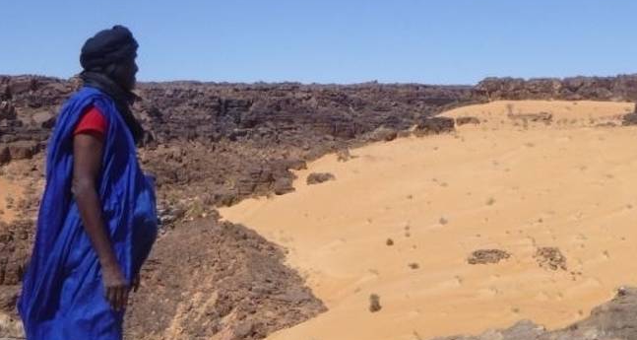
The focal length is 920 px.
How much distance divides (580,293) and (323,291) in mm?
4677

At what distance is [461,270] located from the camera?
17.1 metres

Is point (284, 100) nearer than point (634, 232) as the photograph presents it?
No

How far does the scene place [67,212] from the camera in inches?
149

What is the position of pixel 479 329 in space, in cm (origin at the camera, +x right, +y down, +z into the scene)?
(235, 235, 1370)

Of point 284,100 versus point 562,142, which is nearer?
point 562,142

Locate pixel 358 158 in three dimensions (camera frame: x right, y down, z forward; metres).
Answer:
(1.21, -0.35, 28.74)

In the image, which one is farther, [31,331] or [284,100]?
[284,100]

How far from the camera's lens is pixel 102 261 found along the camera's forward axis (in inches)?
145

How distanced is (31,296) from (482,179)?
20.8m

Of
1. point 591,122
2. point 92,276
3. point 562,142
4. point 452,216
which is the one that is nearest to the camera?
point 92,276

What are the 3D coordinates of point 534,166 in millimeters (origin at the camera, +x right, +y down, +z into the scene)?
(5550, -83, 24565)

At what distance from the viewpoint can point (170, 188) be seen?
29.6 metres

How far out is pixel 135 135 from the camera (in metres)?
4.07

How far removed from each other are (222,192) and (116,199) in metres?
23.0

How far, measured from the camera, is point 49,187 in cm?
380

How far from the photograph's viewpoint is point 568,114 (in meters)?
41.7

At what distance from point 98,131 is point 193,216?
19.3 meters

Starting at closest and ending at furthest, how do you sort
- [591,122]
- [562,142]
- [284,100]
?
[562,142] → [591,122] → [284,100]

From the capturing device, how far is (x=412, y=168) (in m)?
26.5

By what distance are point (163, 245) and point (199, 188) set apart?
9714mm

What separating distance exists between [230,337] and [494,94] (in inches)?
1615

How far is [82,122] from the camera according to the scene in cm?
369
